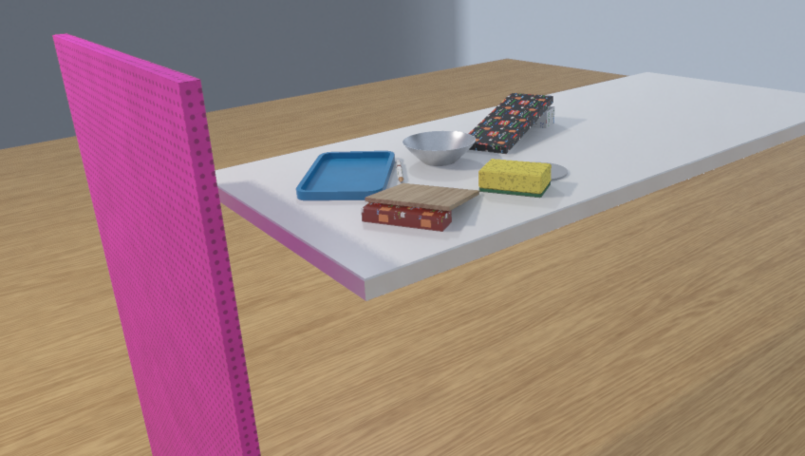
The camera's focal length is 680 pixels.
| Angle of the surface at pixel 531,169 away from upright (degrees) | 89 degrees |
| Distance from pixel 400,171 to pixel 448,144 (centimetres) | 15 cm |
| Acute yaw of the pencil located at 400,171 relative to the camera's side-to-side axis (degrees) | 87 degrees |
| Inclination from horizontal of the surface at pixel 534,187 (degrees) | 88 degrees |
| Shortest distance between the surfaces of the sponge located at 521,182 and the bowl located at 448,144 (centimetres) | 7 cm |
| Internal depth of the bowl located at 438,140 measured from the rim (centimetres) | 4 cm |
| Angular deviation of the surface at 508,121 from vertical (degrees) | 80 degrees |
